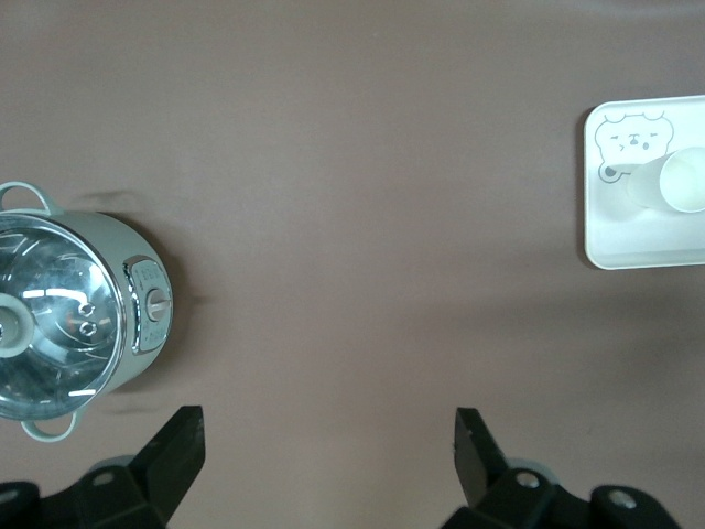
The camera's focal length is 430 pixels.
distance camera to pixel 401,305:
0.603 m.
distance camera to pixel 141,58:
0.579 m.
distance camera to pixel 422,23:
0.563 m.
distance camera to pixel 512,79:
0.567 m.
distance camera to pixel 223,346:
0.618 m.
distance camera to pixel 576,412:
0.610 m.
depth of pixel 346,428:
0.624 m.
